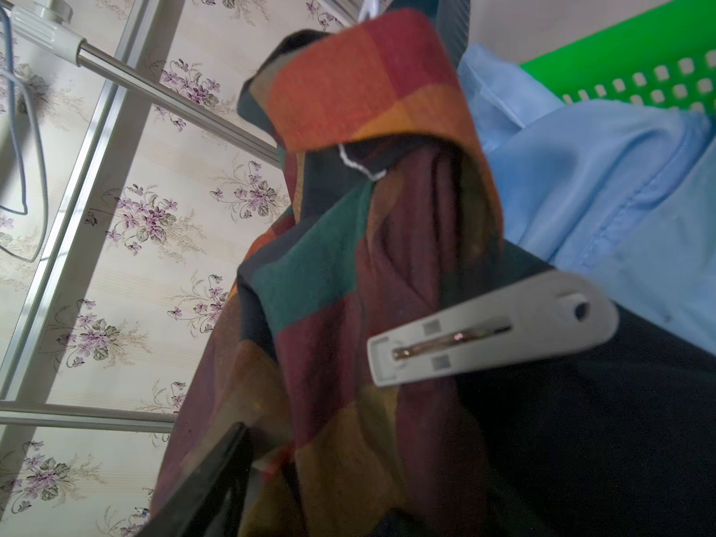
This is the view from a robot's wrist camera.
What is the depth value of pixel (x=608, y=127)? 125 mm
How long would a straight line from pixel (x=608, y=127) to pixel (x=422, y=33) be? 101 mm
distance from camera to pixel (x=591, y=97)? 155 mm
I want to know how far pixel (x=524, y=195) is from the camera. 148 mm
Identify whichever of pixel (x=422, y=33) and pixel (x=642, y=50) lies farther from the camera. pixel (x=642, y=50)
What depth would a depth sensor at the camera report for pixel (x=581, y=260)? 132 mm
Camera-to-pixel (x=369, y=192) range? 82 mm
